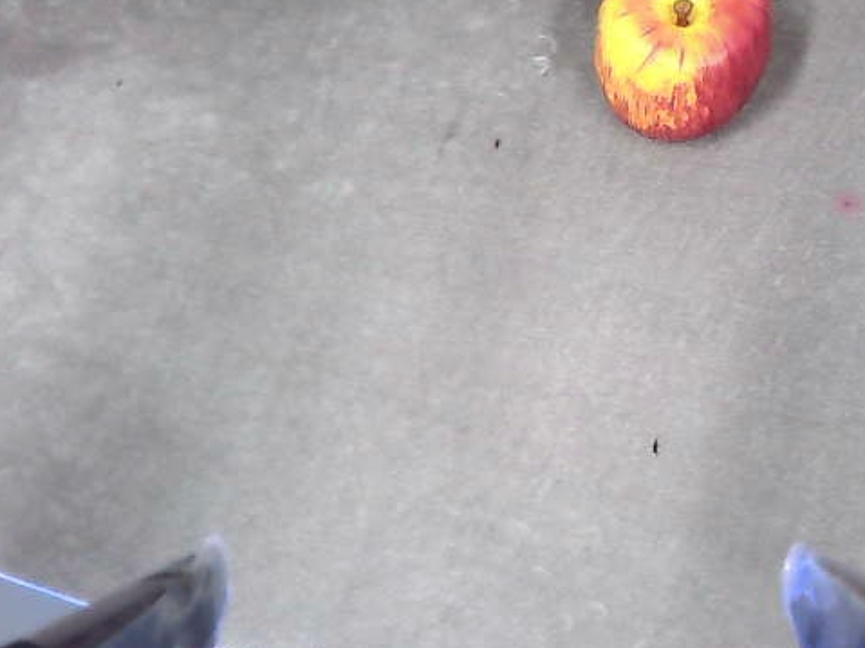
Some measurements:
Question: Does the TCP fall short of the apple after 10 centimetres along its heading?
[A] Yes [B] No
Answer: A

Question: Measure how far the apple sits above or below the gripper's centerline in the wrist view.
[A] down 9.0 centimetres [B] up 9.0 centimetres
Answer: B

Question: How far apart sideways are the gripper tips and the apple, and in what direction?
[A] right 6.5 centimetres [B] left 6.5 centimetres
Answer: A

